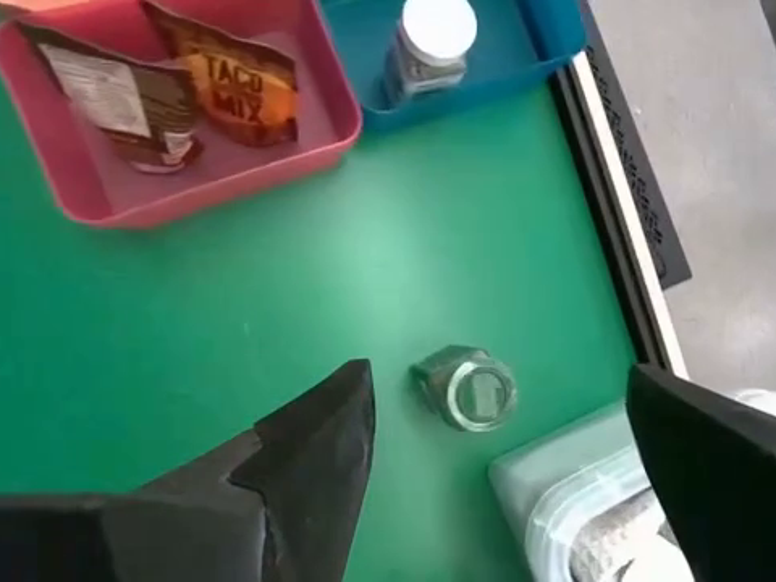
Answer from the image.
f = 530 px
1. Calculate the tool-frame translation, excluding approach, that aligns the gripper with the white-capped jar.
26mm to the left and 90mm up, roughly.
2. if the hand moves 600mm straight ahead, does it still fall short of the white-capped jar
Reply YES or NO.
NO
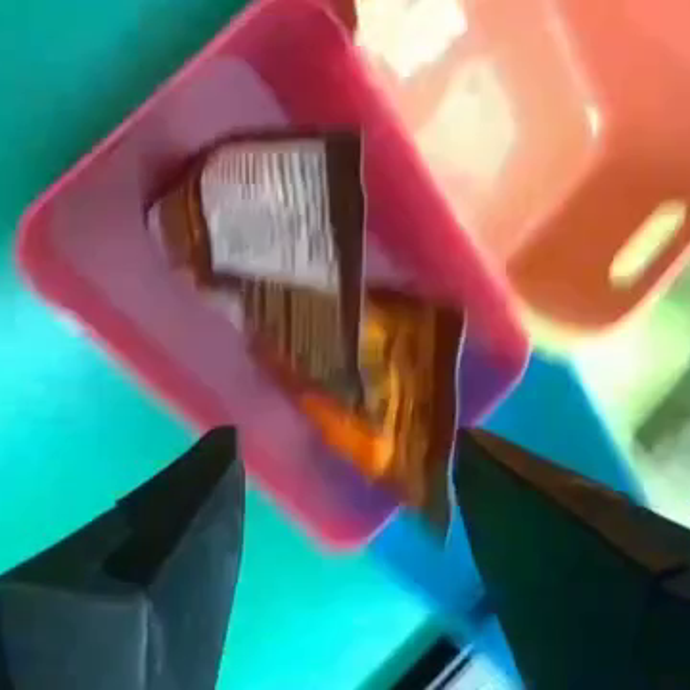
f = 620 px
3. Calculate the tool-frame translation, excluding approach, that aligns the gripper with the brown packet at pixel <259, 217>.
24mm to the left and 27mm up, roughly.
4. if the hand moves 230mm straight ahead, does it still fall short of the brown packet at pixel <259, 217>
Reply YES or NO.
NO
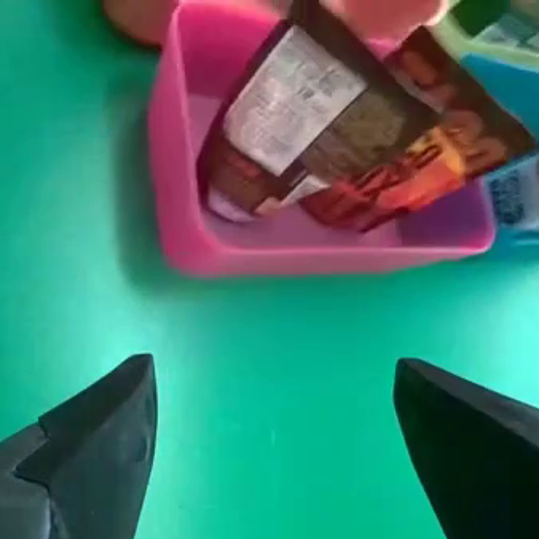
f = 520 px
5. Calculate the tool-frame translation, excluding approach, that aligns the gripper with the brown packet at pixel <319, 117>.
26mm to the right and 47mm up, roughly.
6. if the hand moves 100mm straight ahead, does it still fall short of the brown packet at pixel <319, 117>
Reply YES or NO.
YES
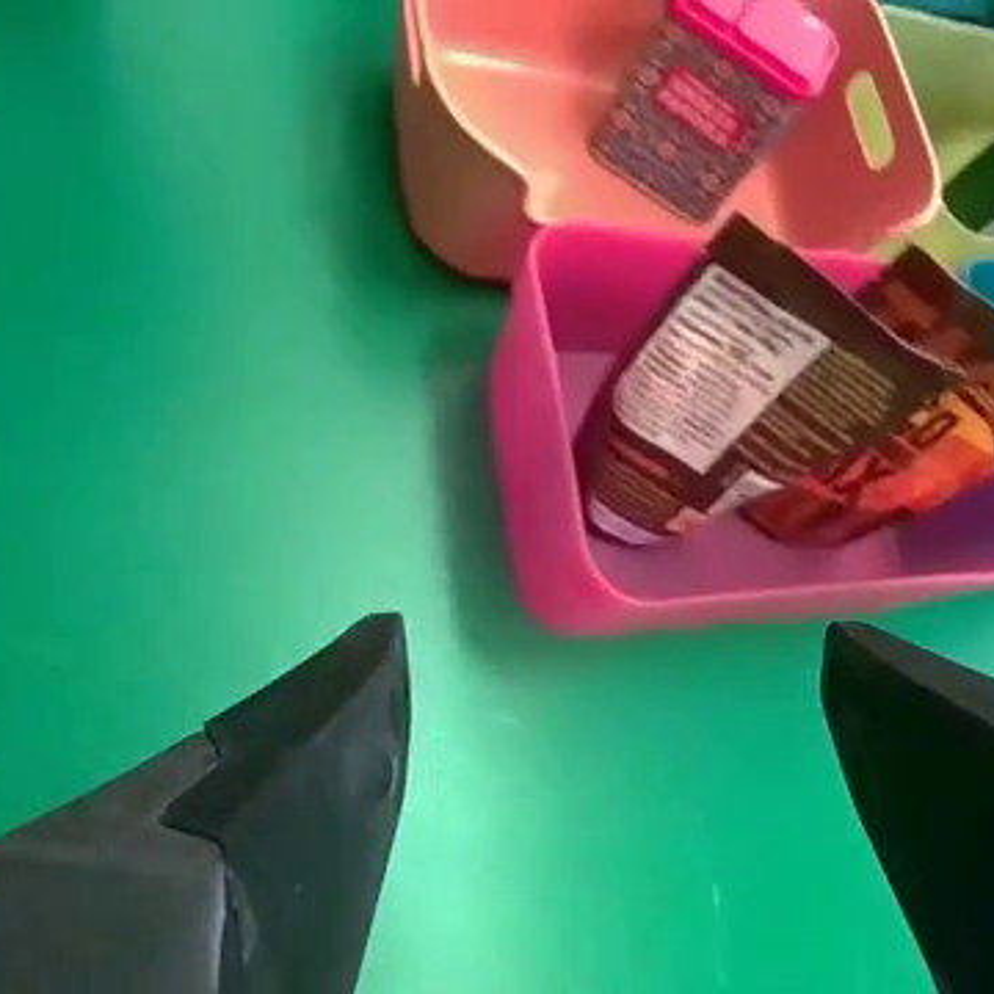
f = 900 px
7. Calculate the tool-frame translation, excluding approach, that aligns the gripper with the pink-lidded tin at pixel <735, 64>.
57mm to the right and 91mm up, roughly.
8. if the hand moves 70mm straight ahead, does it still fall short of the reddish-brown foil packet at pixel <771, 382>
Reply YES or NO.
YES
